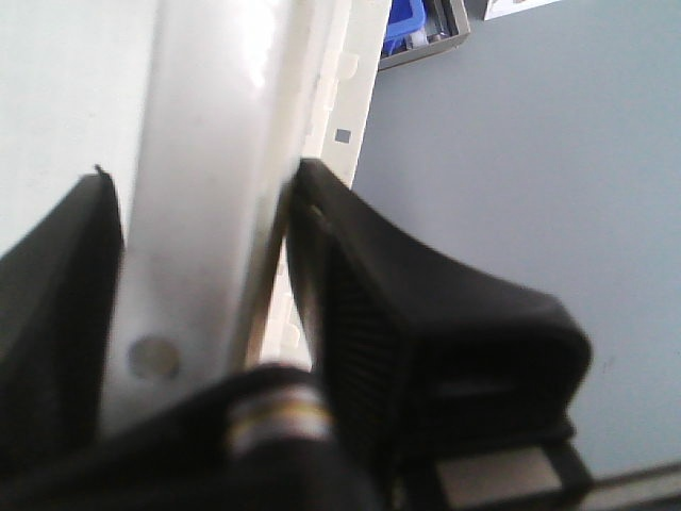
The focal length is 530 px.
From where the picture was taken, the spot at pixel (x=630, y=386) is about 95.6cm away.
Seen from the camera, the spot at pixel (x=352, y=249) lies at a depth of 8.1cm.
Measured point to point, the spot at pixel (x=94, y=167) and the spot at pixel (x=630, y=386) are 96.8cm apart.
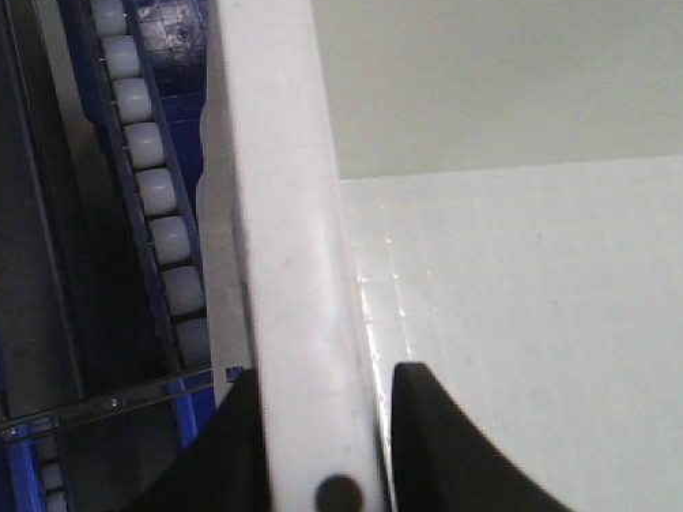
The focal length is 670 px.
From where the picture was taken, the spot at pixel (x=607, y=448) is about 31.3cm away.
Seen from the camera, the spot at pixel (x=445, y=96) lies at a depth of 27.5cm.
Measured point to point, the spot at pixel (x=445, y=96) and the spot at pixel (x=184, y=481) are 22.6cm apart.
